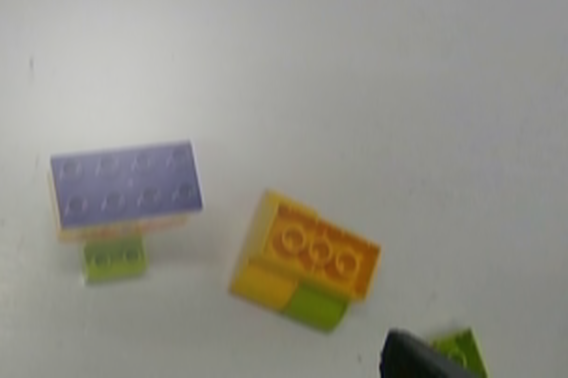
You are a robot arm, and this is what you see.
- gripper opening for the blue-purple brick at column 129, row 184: 0.031 m
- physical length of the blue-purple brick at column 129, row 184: 0.063 m
